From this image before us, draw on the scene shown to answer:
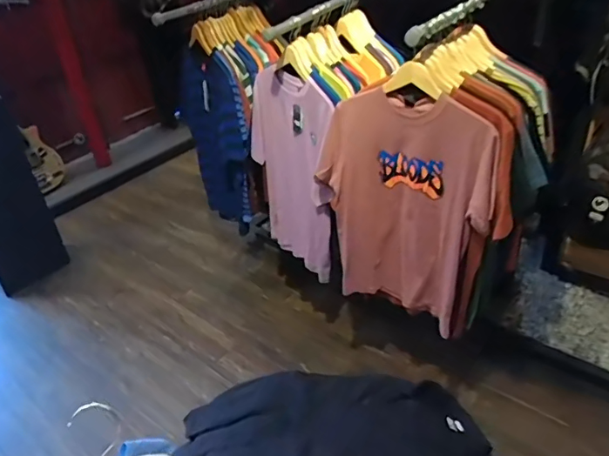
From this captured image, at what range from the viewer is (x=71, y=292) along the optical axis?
2509mm

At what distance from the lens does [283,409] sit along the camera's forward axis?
1074 millimetres

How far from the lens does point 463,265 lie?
4.493ft

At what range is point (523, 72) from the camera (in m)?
1.338

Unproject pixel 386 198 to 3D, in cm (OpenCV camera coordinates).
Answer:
(24.0, -8.6, 145.6)

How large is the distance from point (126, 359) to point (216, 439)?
3.675 ft

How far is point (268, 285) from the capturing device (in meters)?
2.359

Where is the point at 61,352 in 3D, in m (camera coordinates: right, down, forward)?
(-1.057, 0.540, 2.055)

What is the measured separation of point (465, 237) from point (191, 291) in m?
1.438

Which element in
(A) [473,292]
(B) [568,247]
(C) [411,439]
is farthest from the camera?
(B) [568,247]

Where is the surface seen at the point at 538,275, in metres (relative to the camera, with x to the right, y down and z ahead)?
(0.994, 0.202, 2.141)

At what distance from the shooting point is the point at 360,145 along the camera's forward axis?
138.4 centimetres

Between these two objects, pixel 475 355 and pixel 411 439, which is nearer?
pixel 411 439

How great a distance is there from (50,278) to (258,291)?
112.3 cm

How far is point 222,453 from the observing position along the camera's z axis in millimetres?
986

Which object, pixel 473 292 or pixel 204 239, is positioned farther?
pixel 204 239

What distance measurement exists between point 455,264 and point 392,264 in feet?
0.705

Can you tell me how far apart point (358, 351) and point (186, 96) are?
1.288 meters

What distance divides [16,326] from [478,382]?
2.053 metres

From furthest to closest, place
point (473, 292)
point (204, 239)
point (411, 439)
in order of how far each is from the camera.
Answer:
point (204, 239), point (473, 292), point (411, 439)

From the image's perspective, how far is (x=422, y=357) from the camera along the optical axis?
6.306 feet

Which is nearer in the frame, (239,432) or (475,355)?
(239,432)

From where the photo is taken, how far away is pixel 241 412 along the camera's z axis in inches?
42.40
